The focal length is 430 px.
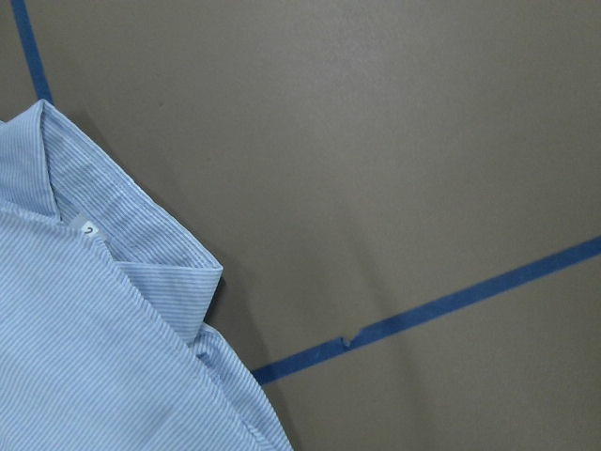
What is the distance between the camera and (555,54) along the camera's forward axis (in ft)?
0.881

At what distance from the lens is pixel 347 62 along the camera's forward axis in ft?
0.918

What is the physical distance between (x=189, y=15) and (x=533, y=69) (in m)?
0.226

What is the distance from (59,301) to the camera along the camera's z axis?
0.260 metres

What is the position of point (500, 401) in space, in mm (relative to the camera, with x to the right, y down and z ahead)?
(110, 98, 238)

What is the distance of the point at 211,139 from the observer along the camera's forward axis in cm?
28.0

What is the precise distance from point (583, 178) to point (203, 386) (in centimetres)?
25.0

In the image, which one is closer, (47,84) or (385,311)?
(385,311)

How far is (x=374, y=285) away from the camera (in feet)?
0.837

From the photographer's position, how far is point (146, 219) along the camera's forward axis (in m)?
0.271

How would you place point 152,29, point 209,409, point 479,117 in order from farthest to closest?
point 152,29 → point 479,117 → point 209,409

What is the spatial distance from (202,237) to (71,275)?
0.080m

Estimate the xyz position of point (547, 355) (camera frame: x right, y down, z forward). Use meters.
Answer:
(0.137, 0.073, 0.241)

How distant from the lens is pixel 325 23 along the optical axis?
28.5 centimetres

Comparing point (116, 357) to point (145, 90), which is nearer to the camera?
point (116, 357)

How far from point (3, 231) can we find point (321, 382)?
0.708ft

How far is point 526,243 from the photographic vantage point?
0.250 m

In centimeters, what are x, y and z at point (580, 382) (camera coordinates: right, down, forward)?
(15.3, 8.7, 23.8)

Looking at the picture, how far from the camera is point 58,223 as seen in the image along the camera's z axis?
26.7 cm

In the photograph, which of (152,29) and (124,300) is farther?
(152,29)

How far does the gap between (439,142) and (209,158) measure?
14.4 centimetres

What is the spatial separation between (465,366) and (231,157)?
186 mm

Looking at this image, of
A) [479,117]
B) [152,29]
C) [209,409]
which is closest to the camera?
[209,409]
